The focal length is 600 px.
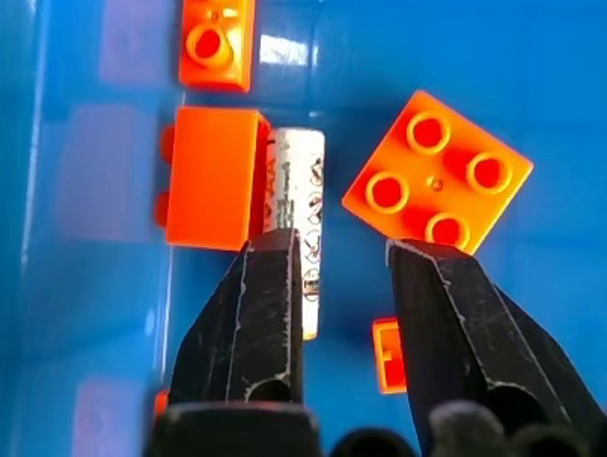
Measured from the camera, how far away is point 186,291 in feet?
0.483

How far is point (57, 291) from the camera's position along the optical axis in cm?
9.6

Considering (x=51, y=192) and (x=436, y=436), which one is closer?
(x=436, y=436)

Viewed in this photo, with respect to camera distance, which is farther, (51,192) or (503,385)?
(51,192)

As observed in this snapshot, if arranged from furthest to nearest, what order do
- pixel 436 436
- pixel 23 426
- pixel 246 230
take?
pixel 246 230 > pixel 23 426 > pixel 436 436

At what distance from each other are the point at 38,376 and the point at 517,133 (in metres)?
0.110

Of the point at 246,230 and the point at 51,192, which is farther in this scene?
the point at 246,230

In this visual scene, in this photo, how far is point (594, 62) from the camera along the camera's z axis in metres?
0.136

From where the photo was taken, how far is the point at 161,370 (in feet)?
0.483

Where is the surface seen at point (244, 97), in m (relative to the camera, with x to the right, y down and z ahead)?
(-0.014, -0.032, 0.146)

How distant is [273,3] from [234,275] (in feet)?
0.262

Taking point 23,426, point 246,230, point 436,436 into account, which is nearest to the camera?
point 436,436

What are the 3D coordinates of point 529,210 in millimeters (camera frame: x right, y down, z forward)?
(51, -4, 133)

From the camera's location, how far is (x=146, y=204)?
132 millimetres

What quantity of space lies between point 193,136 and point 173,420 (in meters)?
0.082

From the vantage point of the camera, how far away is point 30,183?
0.287 feet

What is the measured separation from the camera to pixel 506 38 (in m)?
0.138

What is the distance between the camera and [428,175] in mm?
132

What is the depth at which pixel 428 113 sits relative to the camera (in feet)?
0.427

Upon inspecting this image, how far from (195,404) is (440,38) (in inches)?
4.21

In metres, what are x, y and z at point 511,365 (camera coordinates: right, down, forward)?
(0.024, 0.016, 0.069)

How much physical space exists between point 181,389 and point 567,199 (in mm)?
100

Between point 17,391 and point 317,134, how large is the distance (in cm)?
8.0
